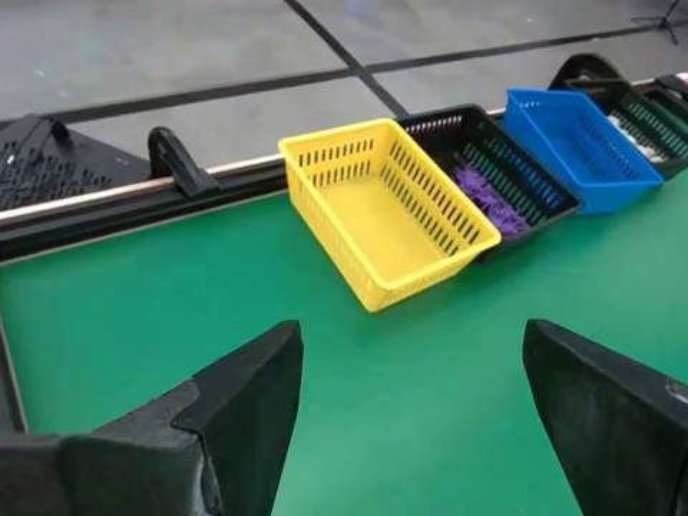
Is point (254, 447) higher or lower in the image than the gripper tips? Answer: Lower.
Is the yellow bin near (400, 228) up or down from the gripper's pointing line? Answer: Down.
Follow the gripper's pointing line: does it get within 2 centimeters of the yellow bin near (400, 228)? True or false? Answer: False.
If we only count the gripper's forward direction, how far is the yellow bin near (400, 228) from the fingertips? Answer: 0.277 meters.
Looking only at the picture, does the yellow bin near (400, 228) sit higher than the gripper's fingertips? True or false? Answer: True.
